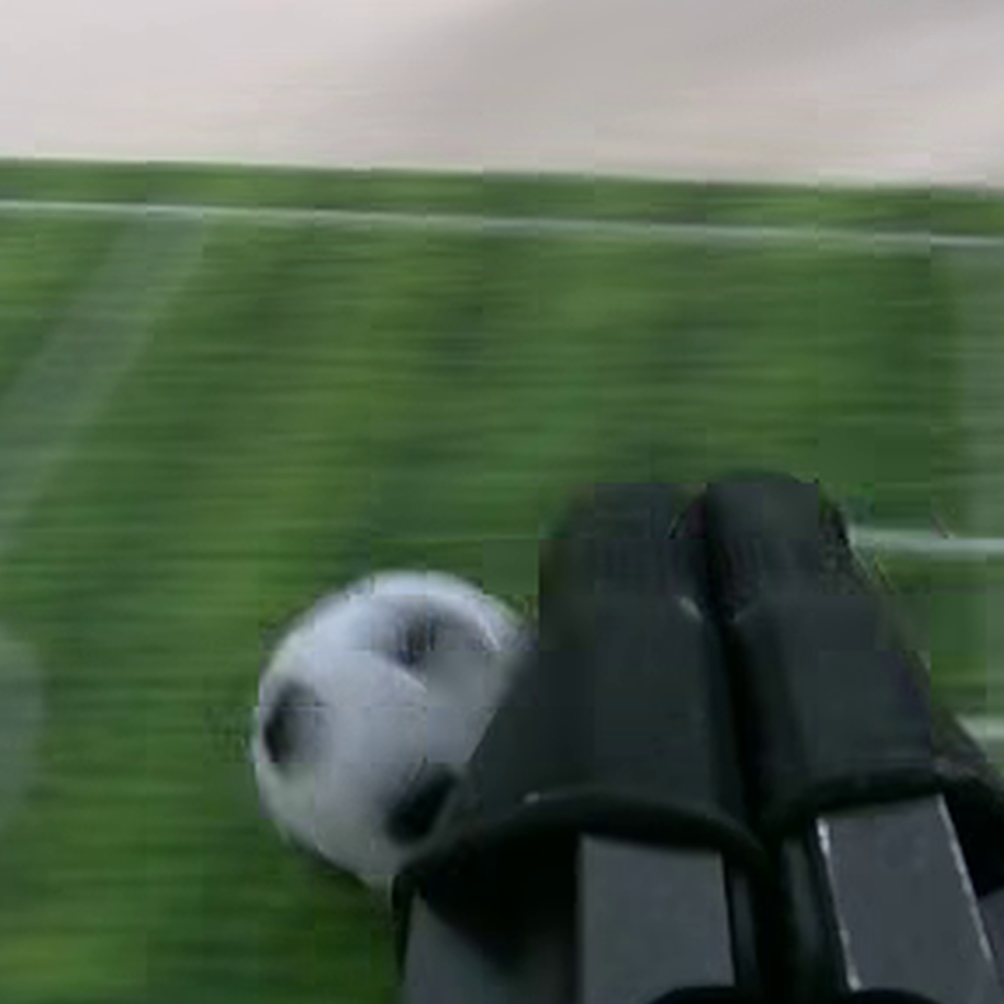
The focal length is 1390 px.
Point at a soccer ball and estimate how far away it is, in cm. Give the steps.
Pixel: (379, 690)
Edge pixels: (302, 845), (436, 576)
Span in pixels = sqrt((436 - 302)^2 + (845 - 576)^2) = 301 px
Actual span: about 2.2 cm
Depth = focal length * actual span / span in pixels = 1390 * 2.2 / 301 = 10.2 cm
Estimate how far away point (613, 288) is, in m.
0.167
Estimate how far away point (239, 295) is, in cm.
17.2
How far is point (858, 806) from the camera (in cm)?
6.6
